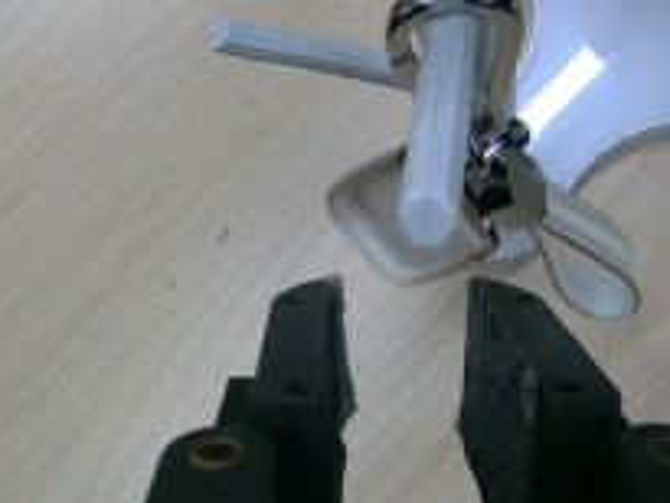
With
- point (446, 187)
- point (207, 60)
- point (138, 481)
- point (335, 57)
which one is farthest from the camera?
point (207, 60)

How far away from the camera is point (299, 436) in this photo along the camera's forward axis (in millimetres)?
77

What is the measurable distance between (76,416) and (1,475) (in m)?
0.050

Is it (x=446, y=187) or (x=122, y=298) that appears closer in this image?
(x=446, y=187)

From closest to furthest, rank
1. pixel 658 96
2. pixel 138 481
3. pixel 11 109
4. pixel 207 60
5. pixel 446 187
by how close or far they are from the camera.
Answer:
pixel 446 187, pixel 658 96, pixel 138 481, pixel 207 60, pixel 11 109

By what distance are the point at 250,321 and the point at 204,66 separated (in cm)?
12.4

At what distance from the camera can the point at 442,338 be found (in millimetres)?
296

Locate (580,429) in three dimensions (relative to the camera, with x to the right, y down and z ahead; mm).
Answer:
(26, 19, 74)

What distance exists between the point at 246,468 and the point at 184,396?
260 millimetres

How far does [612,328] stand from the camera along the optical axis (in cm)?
27.9

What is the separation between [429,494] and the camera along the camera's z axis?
11.31 inches

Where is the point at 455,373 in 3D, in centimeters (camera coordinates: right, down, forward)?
(5.0, 5.1, 29.2)

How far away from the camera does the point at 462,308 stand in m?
0.296

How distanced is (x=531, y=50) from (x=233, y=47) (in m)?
0.173

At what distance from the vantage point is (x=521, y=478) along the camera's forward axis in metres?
0.077

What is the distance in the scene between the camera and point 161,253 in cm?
33.3

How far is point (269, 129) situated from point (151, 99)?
0.063m

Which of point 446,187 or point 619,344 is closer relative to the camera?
point 446,187

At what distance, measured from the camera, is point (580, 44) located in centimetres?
28.8

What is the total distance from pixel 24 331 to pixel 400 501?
197mm

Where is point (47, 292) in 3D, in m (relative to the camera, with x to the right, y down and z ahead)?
(-0.139, 0.020, 0.345)

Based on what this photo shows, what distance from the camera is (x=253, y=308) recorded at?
318 mm

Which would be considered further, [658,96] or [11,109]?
[11,109]
